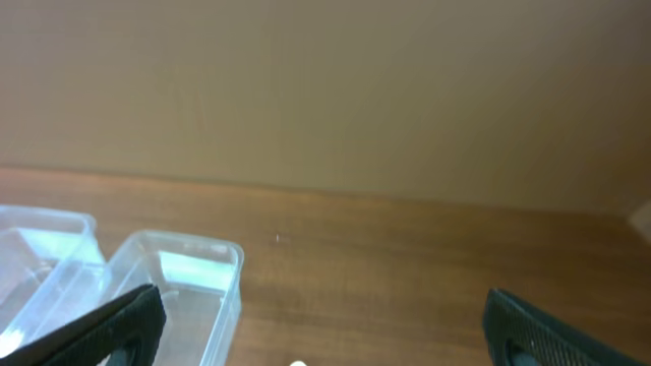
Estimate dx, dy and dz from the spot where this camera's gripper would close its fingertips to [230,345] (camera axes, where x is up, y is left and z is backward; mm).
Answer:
(-150, 104, -276)

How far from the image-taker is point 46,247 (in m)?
0.409

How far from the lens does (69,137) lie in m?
0.529

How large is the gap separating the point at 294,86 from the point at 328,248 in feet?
0.769

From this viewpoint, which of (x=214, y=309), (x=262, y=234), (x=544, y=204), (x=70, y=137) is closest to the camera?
(x=214, y=309)

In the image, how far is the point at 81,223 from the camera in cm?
36.5

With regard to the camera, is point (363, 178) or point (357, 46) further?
point (363, 178)

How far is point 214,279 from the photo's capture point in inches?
15.82

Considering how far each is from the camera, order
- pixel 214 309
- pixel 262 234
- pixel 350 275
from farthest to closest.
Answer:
pixel 262 234 > pixel 350 275 > pixel 214 309

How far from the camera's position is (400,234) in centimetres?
51.5

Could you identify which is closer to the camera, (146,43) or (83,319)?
(83,319)

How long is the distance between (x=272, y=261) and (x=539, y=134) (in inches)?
16.93

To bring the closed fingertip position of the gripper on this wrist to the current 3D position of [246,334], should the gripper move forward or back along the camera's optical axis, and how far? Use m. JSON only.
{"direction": "forward", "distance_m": 0.287}

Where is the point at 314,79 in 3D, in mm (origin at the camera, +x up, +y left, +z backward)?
(137, 10, -442)

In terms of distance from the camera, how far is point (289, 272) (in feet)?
1.471

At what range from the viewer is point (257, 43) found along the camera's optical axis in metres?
0.412

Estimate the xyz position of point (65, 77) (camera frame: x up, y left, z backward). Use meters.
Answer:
(0.145, 0.359, -0.456)

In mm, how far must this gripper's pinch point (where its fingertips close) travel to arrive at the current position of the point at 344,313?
343

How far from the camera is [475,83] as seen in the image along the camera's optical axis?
17.08 inches

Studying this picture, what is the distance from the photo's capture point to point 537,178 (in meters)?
0.538

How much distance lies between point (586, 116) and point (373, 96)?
301mm

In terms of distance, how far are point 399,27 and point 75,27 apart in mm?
402

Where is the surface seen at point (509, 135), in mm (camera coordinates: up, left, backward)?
(68, -276, -485)

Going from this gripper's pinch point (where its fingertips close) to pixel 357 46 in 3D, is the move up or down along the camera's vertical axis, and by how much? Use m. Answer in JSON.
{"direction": "up", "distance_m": 0.203}

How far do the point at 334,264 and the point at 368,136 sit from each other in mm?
196

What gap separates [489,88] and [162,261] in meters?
0.470

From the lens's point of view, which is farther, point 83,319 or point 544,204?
point 544,204
